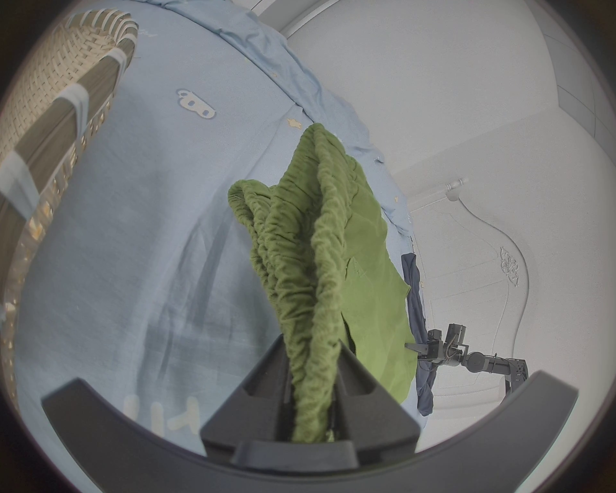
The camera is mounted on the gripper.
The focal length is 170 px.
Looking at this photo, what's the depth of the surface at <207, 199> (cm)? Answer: 10.9
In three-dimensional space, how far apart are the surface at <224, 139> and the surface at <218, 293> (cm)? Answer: 14.4
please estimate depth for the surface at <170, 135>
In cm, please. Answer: 9.5
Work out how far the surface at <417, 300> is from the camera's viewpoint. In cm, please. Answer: 52.6
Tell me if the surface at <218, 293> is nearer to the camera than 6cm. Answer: no
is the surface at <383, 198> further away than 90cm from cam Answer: no
